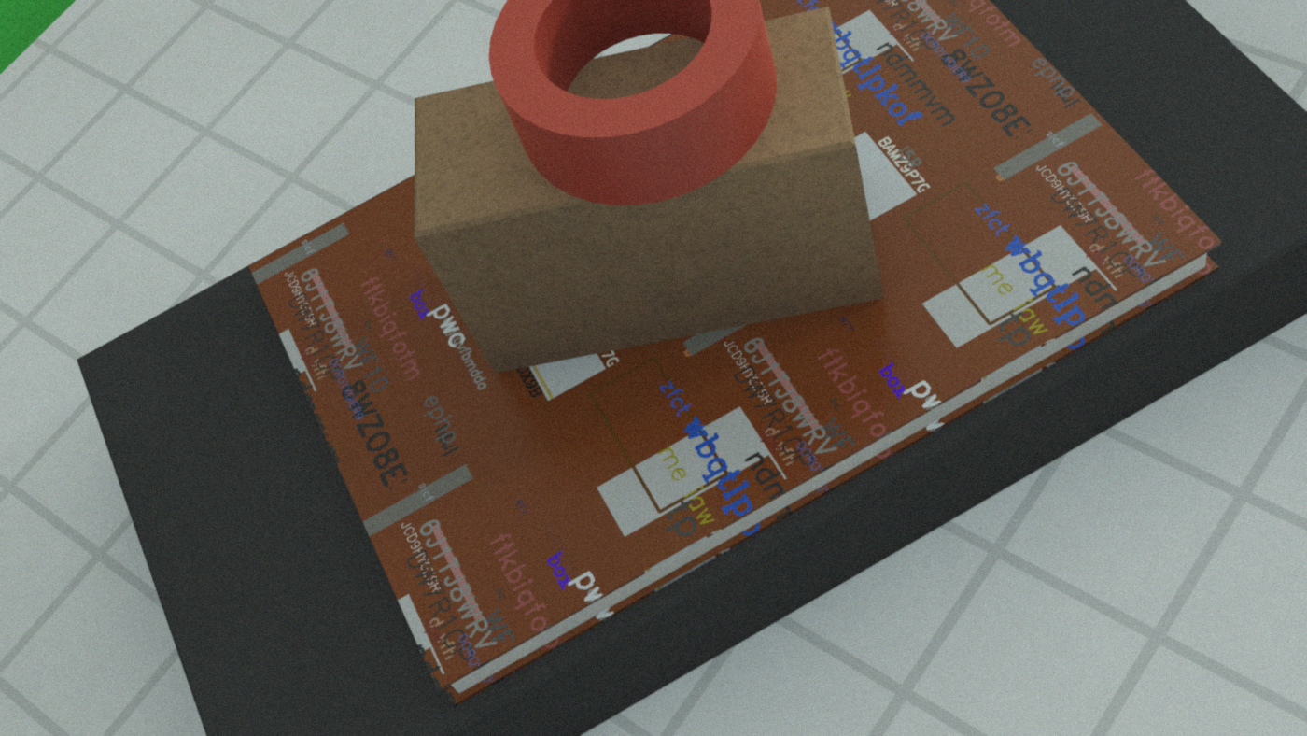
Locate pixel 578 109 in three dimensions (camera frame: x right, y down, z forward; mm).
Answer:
(-13, -44, 270)

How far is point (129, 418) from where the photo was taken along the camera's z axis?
1.176 ft

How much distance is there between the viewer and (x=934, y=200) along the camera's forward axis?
32.8 centimetres

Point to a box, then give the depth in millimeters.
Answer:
(653,257), 300 millimeters

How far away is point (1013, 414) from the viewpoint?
31.2cm

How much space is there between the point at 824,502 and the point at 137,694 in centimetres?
16.4

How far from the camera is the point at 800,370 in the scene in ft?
1.03

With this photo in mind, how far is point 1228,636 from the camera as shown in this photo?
310mm

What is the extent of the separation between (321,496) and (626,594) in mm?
73

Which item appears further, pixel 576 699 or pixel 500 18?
pixel 576 699

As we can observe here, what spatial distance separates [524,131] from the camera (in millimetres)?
277

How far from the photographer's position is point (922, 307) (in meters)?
0.32

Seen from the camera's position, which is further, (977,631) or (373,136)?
(373,136)

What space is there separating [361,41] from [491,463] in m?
0.18

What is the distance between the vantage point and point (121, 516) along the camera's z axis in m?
0.39

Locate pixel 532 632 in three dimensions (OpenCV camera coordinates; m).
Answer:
(-0.023, 0.050, 0.298)

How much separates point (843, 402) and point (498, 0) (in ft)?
0.64

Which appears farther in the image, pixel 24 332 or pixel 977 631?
pixel 24 332
